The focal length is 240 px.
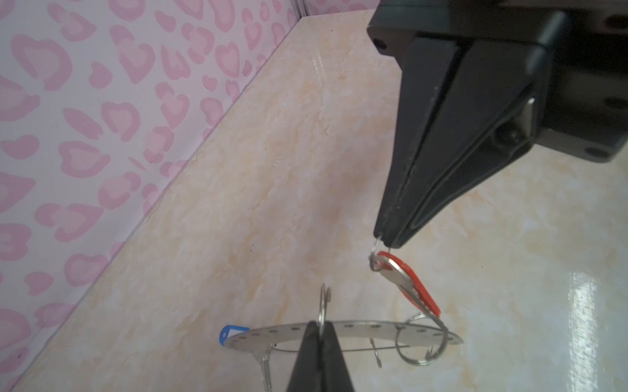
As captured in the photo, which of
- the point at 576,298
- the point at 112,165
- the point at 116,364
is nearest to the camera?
the point at 576,298

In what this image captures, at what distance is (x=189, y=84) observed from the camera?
0.53m

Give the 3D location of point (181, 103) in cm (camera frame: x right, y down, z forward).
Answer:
(-27.9, -18.1, 51.9)

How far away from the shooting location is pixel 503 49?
0.239 feet

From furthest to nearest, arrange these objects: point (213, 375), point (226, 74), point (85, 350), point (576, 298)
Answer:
point (226, 74), point (85, 350), point (213, 375), point (576, 298)

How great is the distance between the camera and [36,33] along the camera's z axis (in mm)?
343

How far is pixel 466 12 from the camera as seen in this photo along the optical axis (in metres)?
0.08

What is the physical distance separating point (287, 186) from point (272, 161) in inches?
2.67

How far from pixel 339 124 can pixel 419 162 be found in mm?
355

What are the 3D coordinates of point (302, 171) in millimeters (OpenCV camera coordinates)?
(-20, -38, 405)

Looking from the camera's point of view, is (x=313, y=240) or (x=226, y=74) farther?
(x=226, y=74)

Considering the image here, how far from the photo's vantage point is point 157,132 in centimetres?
49.5

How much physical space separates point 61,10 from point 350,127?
0.45 meters

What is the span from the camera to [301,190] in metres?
0.39

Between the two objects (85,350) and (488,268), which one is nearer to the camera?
(488,268)

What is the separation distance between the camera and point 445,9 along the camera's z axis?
8.7 centimetres

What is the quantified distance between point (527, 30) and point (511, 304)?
0.822 feet

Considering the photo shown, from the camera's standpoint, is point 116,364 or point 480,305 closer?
point 480,305

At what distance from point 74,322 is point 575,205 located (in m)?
0.71

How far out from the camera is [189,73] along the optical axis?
0.52 meters

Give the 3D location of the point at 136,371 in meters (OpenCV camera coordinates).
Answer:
(-0.233, 0.216, 0.324)

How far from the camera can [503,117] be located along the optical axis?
77 mm

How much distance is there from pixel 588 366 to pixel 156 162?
0.66 metres
